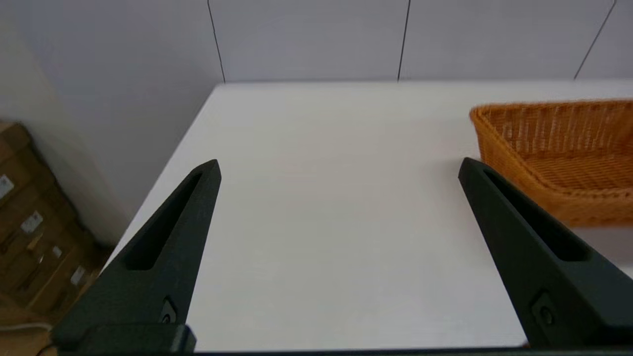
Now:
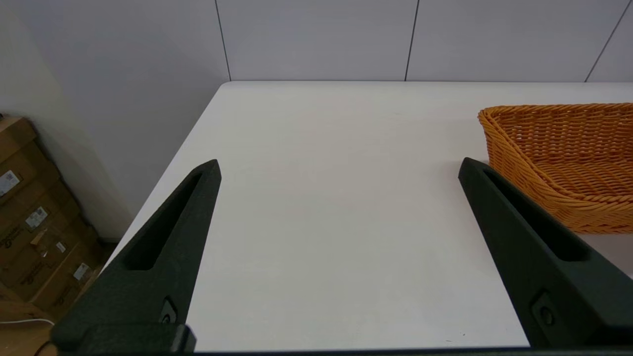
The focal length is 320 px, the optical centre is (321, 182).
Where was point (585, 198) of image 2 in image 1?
[573, 192]
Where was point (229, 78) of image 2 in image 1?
[223, 79]
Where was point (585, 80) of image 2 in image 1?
[574, 77]
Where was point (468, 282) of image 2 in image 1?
[461, 277]
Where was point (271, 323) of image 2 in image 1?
[270, 321]
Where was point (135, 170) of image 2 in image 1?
[130, 173]
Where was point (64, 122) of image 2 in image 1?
[58, 127]
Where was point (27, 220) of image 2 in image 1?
[22, 226]
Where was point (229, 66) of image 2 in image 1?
[223, 67]
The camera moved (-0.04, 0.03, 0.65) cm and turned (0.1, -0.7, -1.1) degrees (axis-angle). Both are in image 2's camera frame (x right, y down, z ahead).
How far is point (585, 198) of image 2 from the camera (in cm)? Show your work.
Same point in image 1: (573, 192)
Lens distortion: small
With the camera's turn undone = (573, 192) rotated by (-0.1, 0.7, 1.1) degrees = (579, 198)
Parallax in x = 579 - 585 = -6 px, too small to triangulate
Estimated depth ~ 29.9 cm
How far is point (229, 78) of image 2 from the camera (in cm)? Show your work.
Same point in image 1: (223, 79)
Lens distortion: small
With the camera's turn undone = (223, 79) rotated by (-0.1, 0.7, 1.1) degrees = (229, 78)
Parallax in x = 229 - 229 = 0 px, too small to triangulate
Estimated depth ~ 73.0 cm
